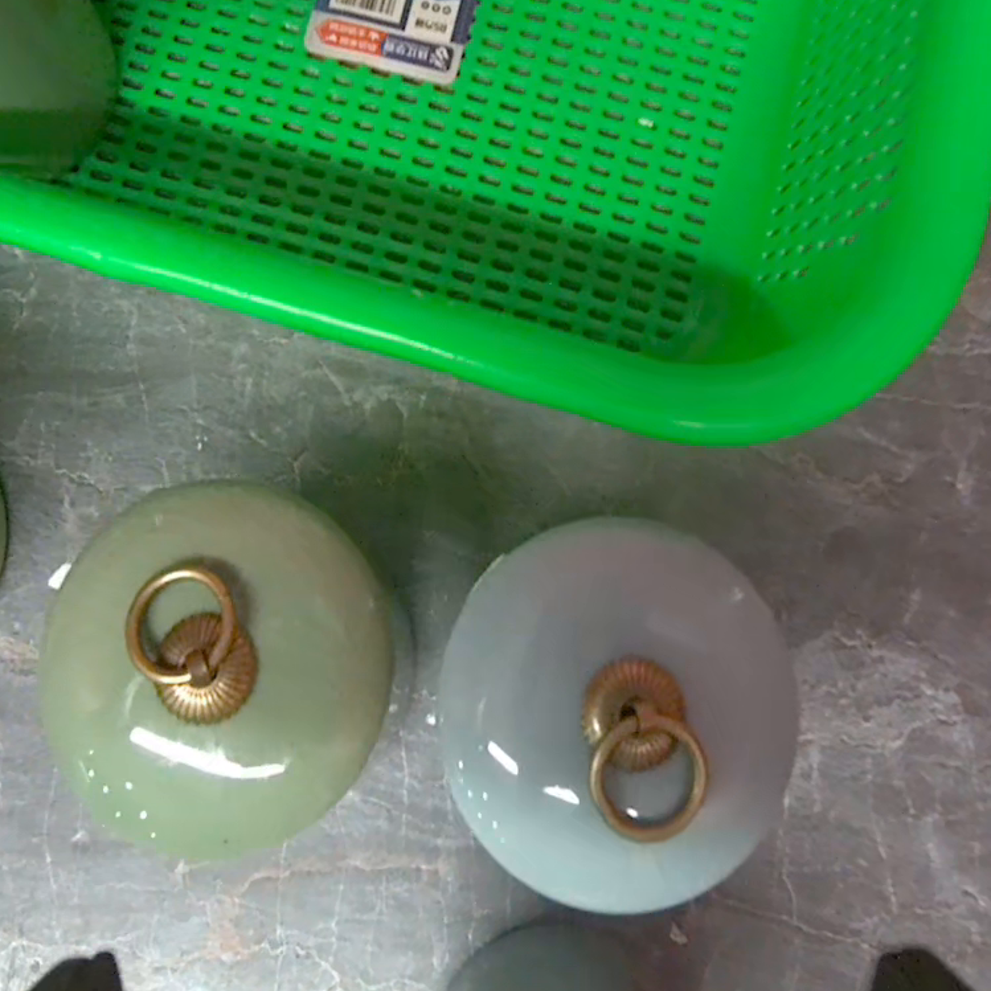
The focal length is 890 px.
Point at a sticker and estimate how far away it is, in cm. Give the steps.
Position in the image: (393, 20)
Edge pixels: (318, 4), (467, 40)
Span in the image = sqrt((467 - 318)^2 + (40 - 4)^2) = 153 px
Actual span ≈ 5.5 cm
Depth = focal length * actual span / span in the image = 890 * 5.5 / 153 = 32.0 cm
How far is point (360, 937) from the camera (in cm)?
27.1
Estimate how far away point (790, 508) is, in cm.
29.0
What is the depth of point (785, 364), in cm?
20.0
